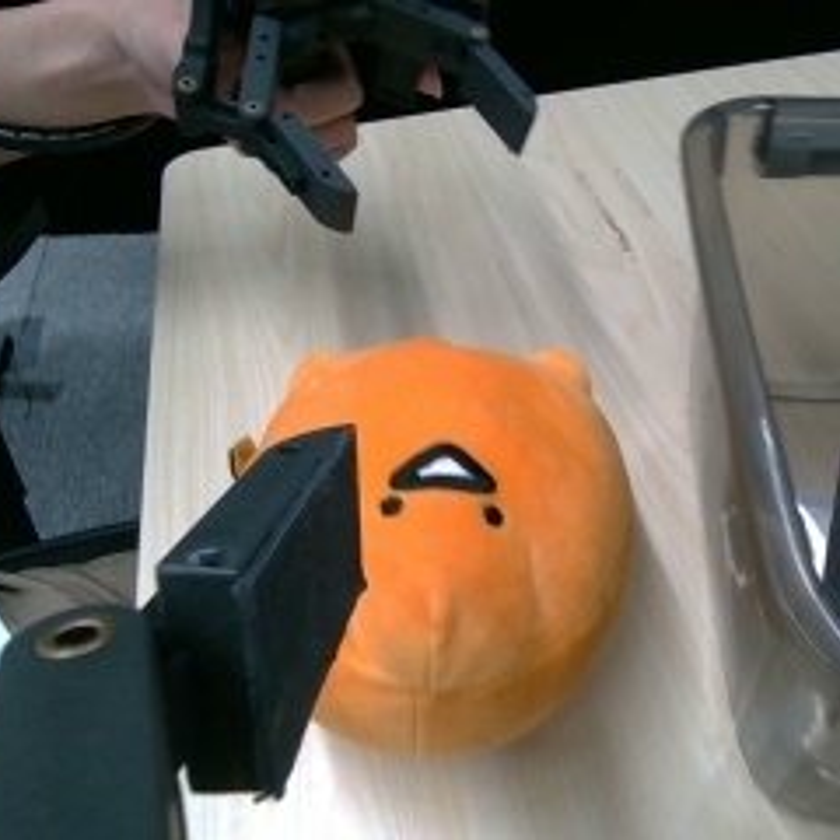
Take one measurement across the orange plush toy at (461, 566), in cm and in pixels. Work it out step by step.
Actual size ≈ 12.5 cm
Edge pixels: (389, 343), (516, 736)
Size in pixels = √((516 - 389)² + (736 - 343)²) = 413 px
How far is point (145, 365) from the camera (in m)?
1.338
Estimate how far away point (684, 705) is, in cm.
26.3
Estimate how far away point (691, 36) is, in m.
1.200
